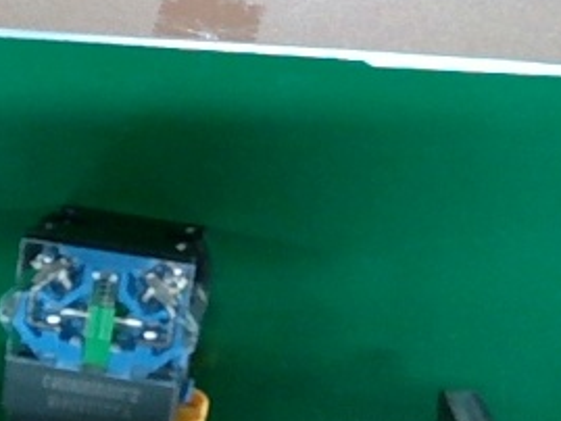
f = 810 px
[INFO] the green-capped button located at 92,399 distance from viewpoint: 0.152m
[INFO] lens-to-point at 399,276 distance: 0.172m
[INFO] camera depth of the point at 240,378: 0.178m
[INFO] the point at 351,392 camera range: 0.178m
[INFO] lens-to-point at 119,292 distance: 0.150m
